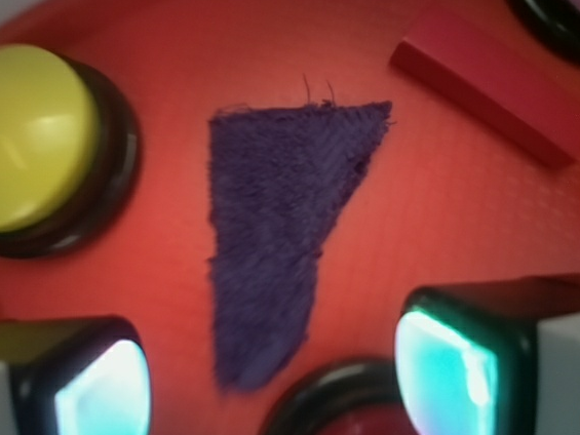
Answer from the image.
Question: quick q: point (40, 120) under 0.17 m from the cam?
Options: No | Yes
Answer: Yes

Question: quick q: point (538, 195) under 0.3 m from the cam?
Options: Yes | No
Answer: Yes

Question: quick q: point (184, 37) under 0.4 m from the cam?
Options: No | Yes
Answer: Yes

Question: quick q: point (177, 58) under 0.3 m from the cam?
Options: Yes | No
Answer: Yes

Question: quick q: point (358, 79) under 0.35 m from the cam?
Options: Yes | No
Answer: Yes

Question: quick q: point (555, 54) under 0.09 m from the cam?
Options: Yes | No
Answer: No

